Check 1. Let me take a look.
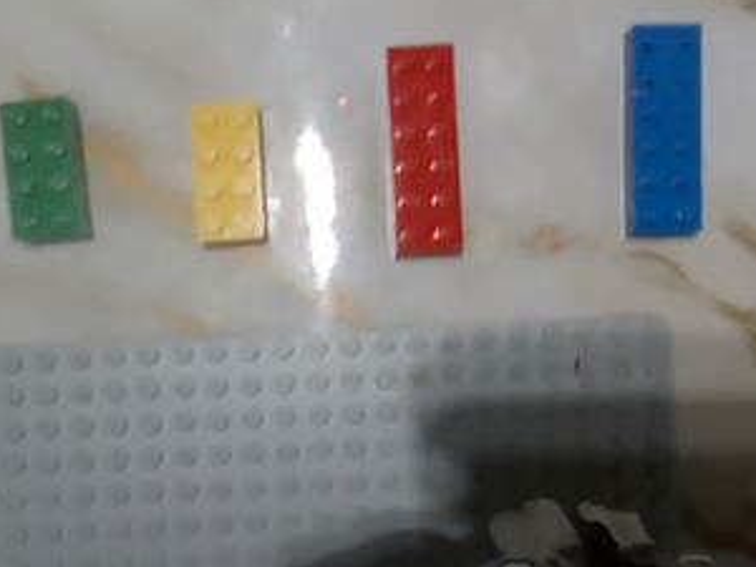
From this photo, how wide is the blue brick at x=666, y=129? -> 0.017 m
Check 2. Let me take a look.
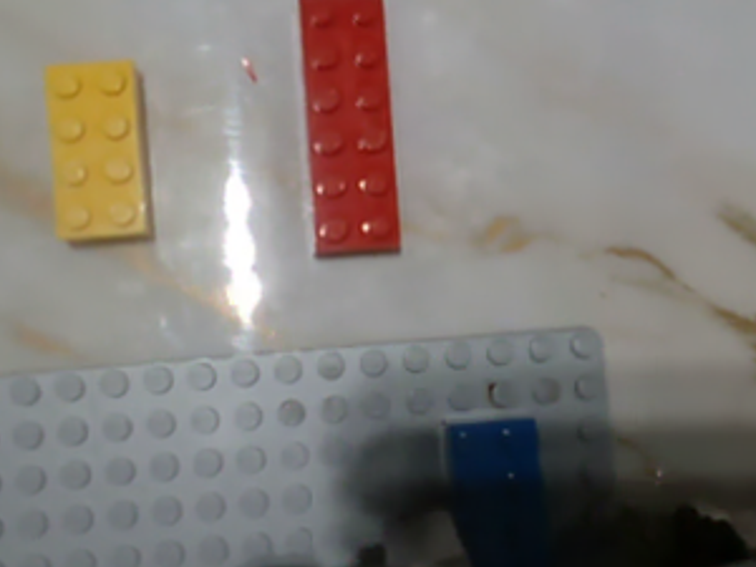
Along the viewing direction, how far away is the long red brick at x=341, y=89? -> 0.214 m
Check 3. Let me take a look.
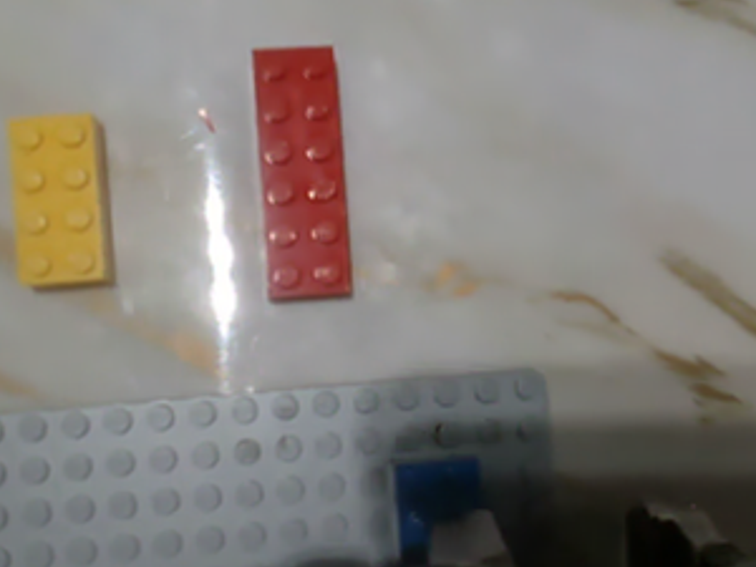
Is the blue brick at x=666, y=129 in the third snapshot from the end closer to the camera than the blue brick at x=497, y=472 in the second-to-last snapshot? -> no
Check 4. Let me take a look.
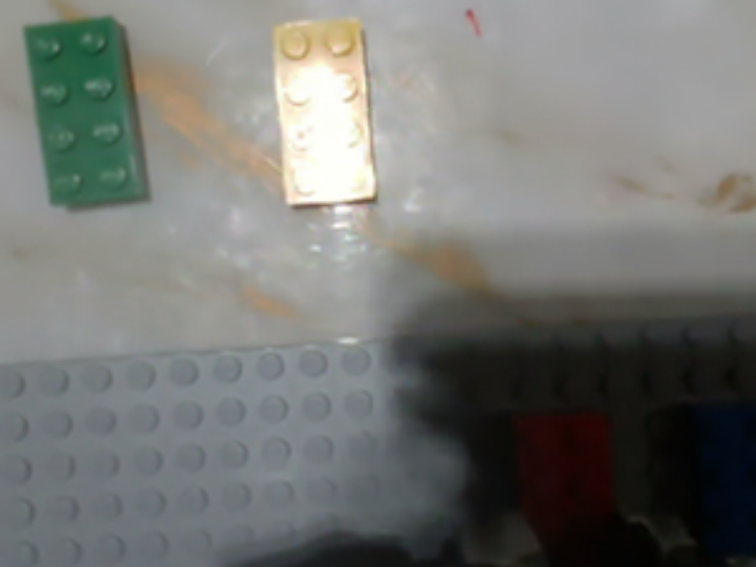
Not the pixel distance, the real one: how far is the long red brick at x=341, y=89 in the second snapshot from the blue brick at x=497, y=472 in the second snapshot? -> 0.077 m
